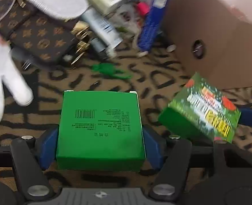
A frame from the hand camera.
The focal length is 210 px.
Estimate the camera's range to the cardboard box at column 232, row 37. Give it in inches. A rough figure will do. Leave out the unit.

8

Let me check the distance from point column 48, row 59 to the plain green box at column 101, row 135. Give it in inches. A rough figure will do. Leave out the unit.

5

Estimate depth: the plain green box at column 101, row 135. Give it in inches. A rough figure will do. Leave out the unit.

5

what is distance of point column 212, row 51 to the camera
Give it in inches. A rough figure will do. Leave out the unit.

10

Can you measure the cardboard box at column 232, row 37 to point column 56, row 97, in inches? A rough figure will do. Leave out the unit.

8

